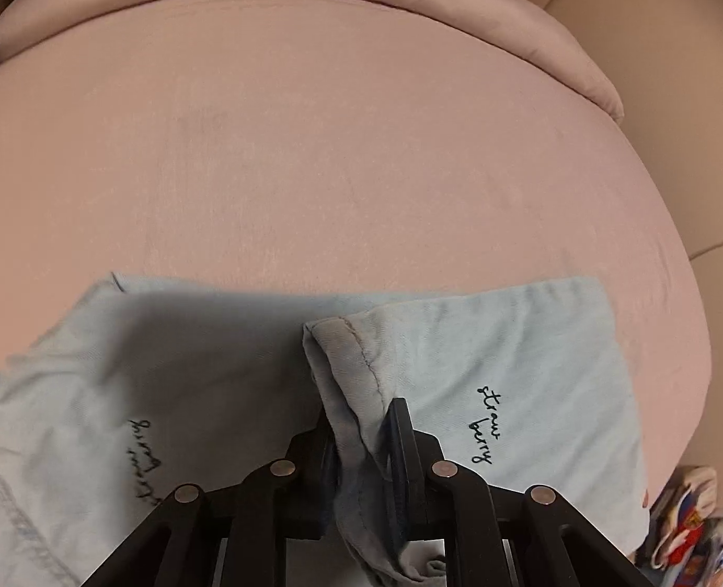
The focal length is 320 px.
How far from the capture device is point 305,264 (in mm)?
131

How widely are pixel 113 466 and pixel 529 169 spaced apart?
1.029ft

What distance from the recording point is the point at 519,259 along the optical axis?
180mm

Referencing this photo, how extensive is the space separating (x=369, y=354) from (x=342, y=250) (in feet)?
0.171

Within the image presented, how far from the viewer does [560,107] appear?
35.8 centimetres

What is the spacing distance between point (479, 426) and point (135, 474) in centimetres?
13.8

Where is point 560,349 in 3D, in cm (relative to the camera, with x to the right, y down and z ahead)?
(11.5, 3.0, 16.0)

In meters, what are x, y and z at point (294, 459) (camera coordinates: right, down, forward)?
(-0.018, 0.044, 0.078)

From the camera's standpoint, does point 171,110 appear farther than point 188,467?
Yes

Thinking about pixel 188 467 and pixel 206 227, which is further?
pixel 206 227

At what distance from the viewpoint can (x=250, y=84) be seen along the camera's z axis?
0.555 ft

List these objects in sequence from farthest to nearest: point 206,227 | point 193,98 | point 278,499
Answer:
1. point 193,98
2. point 206,227
3. point 278,499

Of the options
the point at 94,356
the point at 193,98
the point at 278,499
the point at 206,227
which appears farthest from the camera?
the point at 193,98

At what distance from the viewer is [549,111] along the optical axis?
0.324 m

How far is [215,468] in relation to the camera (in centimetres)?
9.1

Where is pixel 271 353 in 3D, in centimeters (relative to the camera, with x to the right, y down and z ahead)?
(-3.2, 2.1, 11.2)

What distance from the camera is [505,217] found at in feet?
0.618

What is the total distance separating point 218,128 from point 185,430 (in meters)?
0.148

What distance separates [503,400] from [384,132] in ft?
0.534

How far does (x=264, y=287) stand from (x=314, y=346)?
33mm

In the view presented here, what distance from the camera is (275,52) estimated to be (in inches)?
7.63

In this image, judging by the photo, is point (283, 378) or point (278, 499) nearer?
point (278, 499)

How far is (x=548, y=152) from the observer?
0.846 ft
